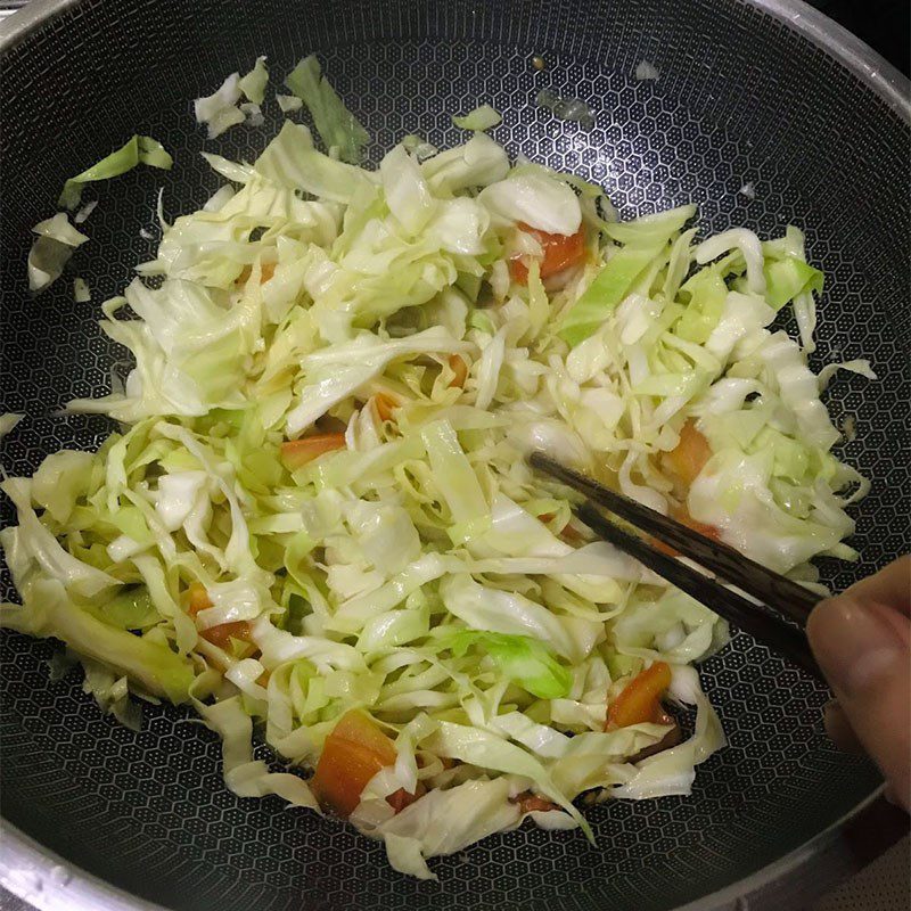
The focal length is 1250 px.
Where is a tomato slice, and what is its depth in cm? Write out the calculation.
Position in the image: (351, 761)
Endpoints: (328, 807), (370, 717)
Apparent span = √((370 − 328)² + (807 − 717)²) = 99 px
Real span ≈ 3.6 cm
Distance from the camera = focal length × real span ÷ apparent span = 1250 × 3.6 ÷ 99 = 45.5 cm
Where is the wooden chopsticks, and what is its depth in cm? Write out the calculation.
Position in the image: (707, 559)
Endpoints: (530, 459), (821, 675)
Apparent span = √((821 − 530)² + (675 − 459)²) = 362 px
Real span ≈ 10.9 cm
Distance from the camera = focal length × real span ÷ apparent span = 1250 × 10.9 ÷ 362 = 37.6 cm
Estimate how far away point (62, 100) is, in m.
0.51
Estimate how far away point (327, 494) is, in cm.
48.1
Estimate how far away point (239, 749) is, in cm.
45.5
